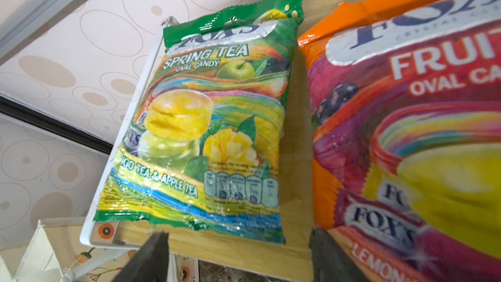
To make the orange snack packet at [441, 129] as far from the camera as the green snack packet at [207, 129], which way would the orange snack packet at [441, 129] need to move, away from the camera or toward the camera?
away from the camera

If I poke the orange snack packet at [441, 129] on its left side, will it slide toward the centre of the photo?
no

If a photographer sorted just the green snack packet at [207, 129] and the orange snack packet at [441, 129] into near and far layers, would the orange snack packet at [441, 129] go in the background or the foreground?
the foreground

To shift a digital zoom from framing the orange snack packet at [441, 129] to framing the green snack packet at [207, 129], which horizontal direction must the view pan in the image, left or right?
left

